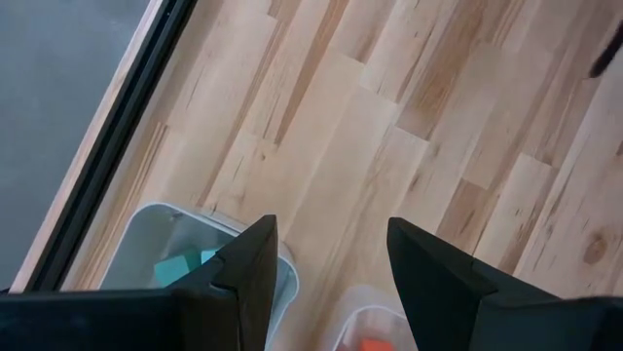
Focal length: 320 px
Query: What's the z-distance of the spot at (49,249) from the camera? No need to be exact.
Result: Close to 305 mm.
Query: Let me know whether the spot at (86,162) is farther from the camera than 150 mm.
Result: Yes
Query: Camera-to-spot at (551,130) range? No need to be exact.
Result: Close to 318 mm.
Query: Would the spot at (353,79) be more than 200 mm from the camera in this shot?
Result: Yes
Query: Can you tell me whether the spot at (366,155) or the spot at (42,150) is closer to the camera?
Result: The spot at (366,155) sits closer.
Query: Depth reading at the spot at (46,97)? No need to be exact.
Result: I'd estimate 1191 mm.
